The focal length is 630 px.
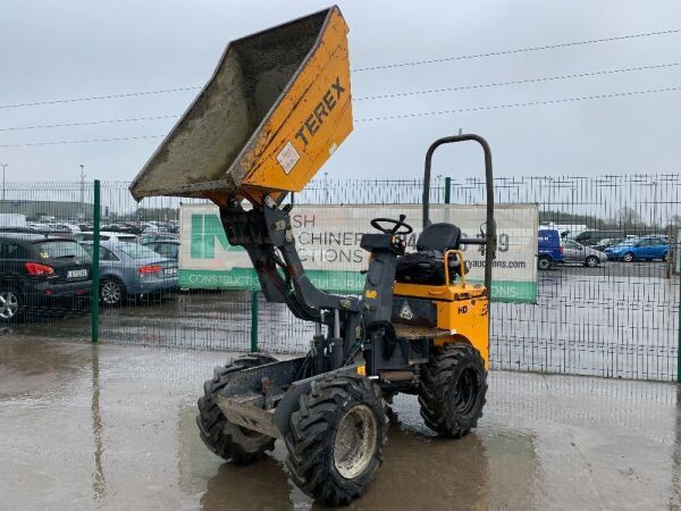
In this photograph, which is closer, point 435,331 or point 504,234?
point 435,331

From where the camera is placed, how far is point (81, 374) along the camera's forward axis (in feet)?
25.1

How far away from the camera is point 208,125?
462 centimetres

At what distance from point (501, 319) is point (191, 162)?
651 centimetres

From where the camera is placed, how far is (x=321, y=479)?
397 cm

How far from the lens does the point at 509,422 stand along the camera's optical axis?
234 inches

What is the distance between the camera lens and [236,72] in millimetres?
4750

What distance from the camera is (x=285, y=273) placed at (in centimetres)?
452

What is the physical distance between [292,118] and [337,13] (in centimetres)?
84

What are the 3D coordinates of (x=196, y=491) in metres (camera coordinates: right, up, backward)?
(-1.01, -1.66, -4.42)

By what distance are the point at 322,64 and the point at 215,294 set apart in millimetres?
8905

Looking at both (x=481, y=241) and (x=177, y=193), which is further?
(x=481, y=241)

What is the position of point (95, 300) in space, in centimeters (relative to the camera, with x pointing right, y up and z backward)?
(-378, -69, -968)

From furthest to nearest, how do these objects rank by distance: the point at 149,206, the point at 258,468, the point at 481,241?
the point at 149,206 > the point at 481,241 > the point at 258,468

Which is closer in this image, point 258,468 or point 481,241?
point 258,468

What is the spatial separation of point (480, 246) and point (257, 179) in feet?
15.6

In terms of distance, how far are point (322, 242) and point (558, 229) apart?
10.6 feet

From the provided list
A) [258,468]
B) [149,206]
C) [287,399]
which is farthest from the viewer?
[149,206]

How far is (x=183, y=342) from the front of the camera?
32.4 ft

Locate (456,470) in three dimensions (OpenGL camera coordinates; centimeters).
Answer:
(89, -164, -478)

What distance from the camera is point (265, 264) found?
4.45 m

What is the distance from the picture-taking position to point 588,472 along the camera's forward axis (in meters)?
4.75

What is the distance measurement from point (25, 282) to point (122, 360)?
3572 mm
